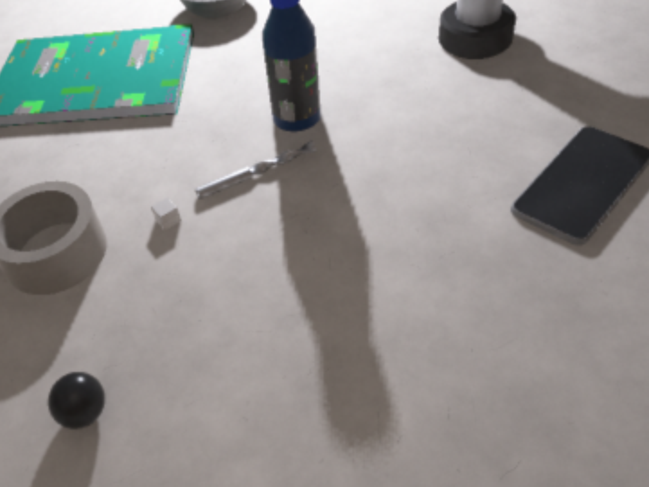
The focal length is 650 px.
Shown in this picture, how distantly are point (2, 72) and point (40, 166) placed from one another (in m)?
0.19

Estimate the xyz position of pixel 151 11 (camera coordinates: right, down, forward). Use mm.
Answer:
(-247, -331, 892)

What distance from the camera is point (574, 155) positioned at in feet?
2.13

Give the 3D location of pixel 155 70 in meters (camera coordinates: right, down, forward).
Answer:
(-0.207, -0.211, 0.767)

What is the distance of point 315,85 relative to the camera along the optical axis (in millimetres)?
676

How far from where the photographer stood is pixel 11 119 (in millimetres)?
736

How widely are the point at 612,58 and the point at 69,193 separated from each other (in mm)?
599

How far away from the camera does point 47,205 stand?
0.61 metres

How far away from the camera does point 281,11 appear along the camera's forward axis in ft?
2.00

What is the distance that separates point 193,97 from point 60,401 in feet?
1.36

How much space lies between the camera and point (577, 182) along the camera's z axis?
0.62m

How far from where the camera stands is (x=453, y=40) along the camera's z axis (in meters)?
0.76

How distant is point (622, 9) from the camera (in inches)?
32.10

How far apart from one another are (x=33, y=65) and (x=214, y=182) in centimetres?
34.7

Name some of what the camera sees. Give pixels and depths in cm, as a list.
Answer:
- phone (581, 184): 62.4 cm
- book (90, 78): 76.6 cm
